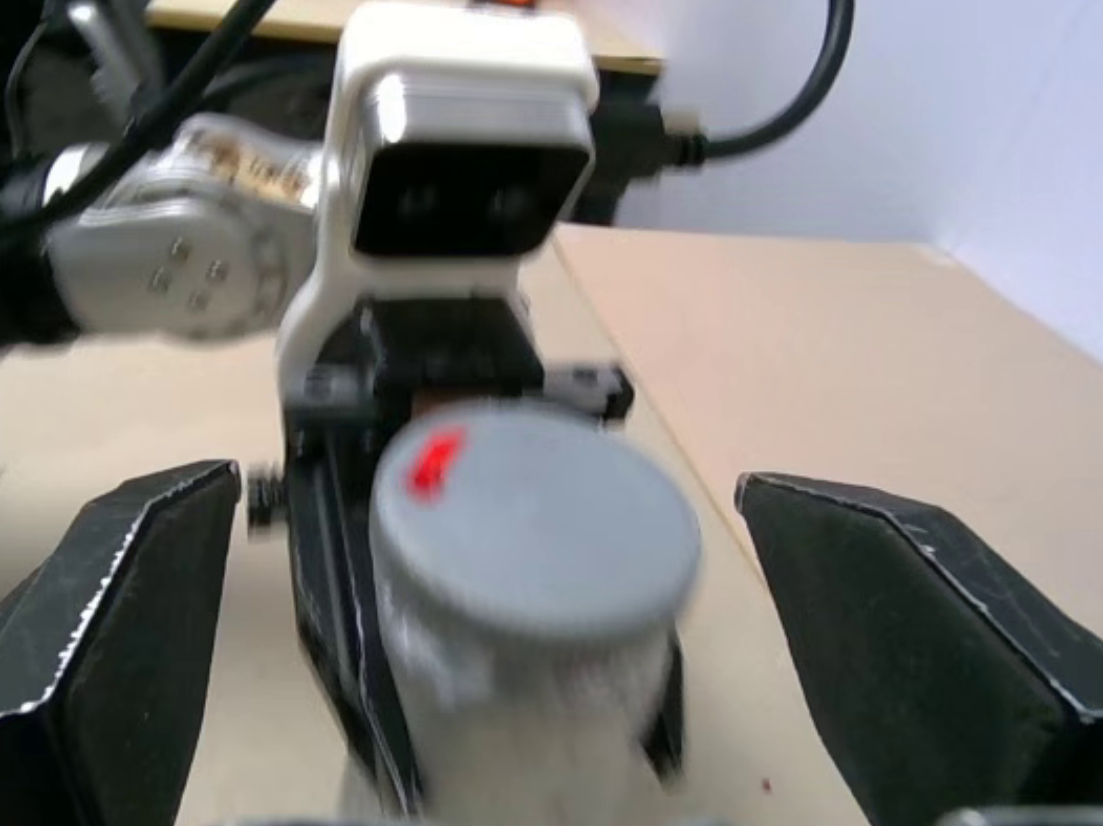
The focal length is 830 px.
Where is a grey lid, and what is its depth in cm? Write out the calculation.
Pixel: (550, 535)
Opposite edges: (380, 463), (691, 584)
Size in pixels = √((691 − 380)² + (584 − 463)²) = 334 px
Actual size ≈ 4.5 cm
Distance from the camera = focal length × actual size / size in pixels = 830 × 4.5 / 334 = 11.2 cm
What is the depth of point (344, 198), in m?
0.16
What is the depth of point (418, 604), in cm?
10.5
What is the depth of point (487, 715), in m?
0.11
